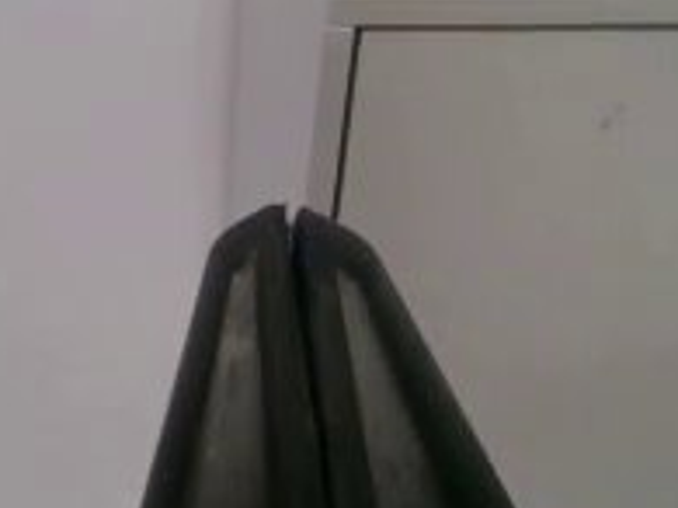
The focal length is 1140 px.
[request] Camera-to-pixel (102, 12) range?
[reply] 53.3 centimeters
[request] Camera-to-cabinet located at (658, 318) range?
[reply] 38.0 centimeters
[request] Camera-to-pixel (300, 85) range?
[reply] 32.4 centimeters
[request] Camera-to-pixel (314, 182) range?
[reply] 31.5 centimeters
[request] Camera-to-pixel (467, 182) range?
[reply] 32.8 centimeters
[request] Camera-to-pixel (464, 262) range?
[reply] 34.8 centimeters
